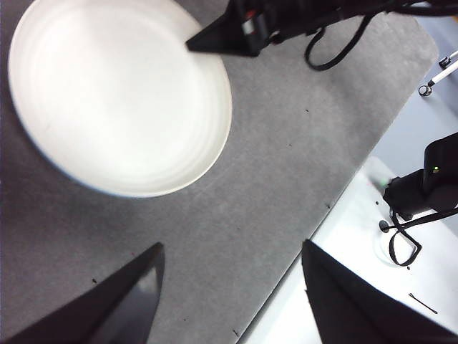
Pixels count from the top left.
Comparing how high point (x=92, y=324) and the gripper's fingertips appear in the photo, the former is lower.
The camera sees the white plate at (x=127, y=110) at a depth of 33 cm.
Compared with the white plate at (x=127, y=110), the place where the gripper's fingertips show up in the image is lower.
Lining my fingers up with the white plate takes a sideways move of 11 cm left.
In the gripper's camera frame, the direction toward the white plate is up.
